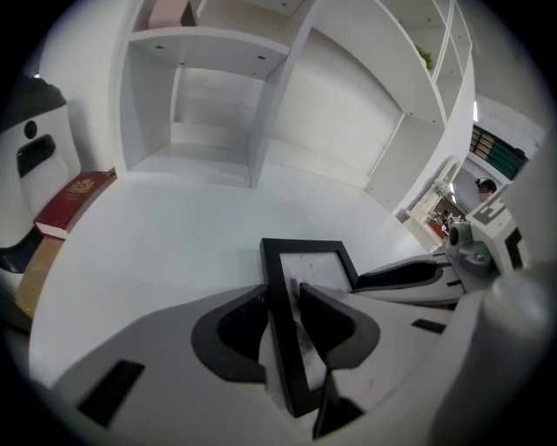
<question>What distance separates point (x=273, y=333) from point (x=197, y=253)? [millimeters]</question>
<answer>Looks like 111 mm.</answer>
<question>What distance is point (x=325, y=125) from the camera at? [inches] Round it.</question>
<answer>Point (x=325, y=125) sits about 18 in away.</answer>
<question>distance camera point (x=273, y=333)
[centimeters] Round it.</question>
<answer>About 10 cm.</answer>
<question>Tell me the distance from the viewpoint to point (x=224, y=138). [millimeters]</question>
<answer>Around 359 mm.</answer>
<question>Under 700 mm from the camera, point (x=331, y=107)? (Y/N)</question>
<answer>Y.</answer>
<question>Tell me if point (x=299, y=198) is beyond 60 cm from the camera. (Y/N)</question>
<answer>N.</answer>
